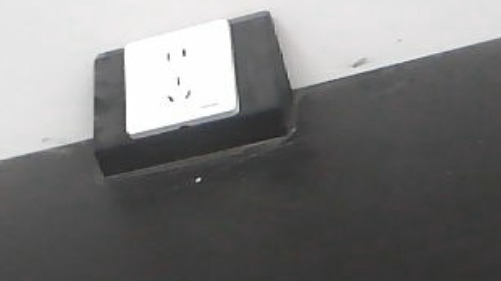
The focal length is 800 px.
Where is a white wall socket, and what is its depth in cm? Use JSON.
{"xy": [178, 73], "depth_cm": 59.7}
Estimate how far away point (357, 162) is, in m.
0.505
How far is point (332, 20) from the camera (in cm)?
61.0
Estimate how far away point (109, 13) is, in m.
0.618
